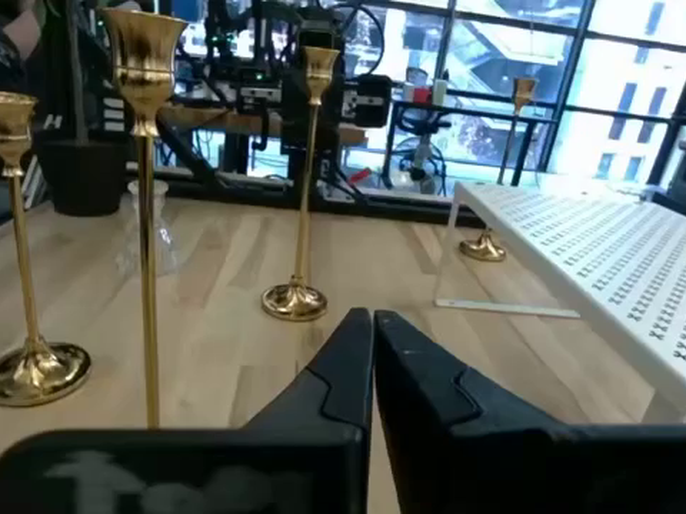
**Does the spot at [265, 319] appear closer to the camera than the spot at [47, 107] in this picture? True or false?**
true

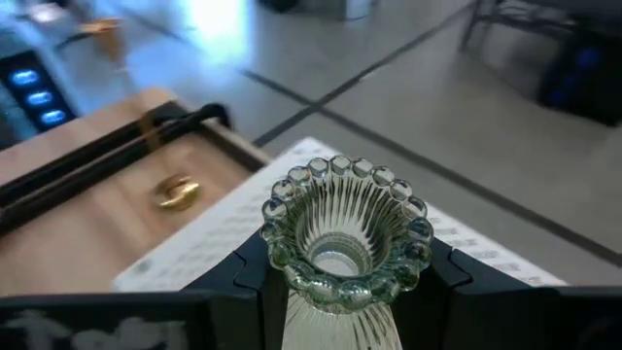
**Does the spot at [186, 129] appear closer to the camera than the spot at [590, 284] in this picture? True or false?**
true

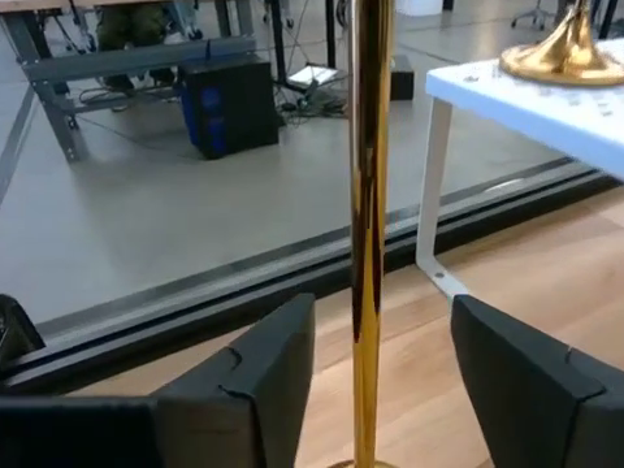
**Does the spot at [52, 194] appear closer to the camera than the spot at [328, 300] in this picture? True or false?**
false

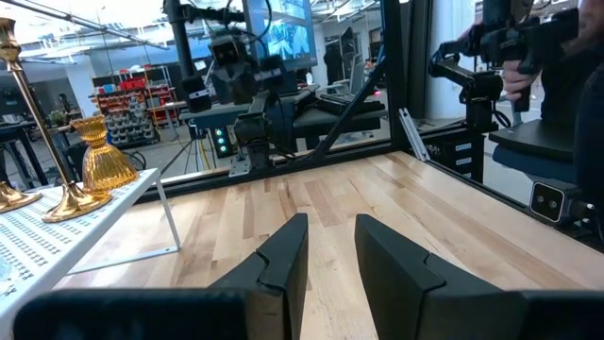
**Does the spot at [330, 321] appear closer to the camera than the spot at [383, 80] in this picture? True or false?**
true

